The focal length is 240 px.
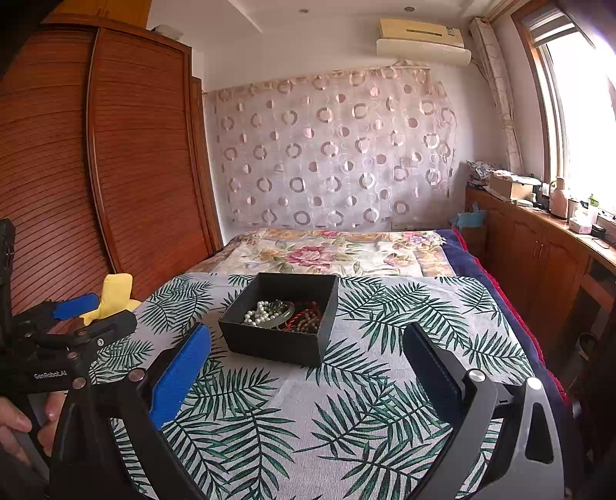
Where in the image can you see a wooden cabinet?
(539,254)

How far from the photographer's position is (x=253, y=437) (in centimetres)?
17.9

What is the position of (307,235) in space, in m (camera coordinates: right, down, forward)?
(0.004, -0.158, 1.540)

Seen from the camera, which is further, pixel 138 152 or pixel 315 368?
pixel 138 152

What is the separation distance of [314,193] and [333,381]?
6.649ft

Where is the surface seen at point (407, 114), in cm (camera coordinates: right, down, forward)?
(87.3, -125.9, 163.2)

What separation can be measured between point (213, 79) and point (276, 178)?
4.427ft

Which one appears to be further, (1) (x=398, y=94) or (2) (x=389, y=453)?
(1) (x=398, y=94)

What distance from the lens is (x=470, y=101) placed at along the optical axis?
141.1 centimetres

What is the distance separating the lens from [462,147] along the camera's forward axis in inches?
64.05

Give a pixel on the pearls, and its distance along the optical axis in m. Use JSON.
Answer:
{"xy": [261, 312], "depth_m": 0.330}

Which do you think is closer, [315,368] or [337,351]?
[315,368]

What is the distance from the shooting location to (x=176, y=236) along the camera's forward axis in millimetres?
1149

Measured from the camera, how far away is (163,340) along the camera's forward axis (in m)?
0.32

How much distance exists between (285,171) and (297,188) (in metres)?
0.19

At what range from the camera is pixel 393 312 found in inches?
13.06

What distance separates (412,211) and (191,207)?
1806mm

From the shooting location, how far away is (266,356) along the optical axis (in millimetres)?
274

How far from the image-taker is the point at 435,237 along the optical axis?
1.28 metres
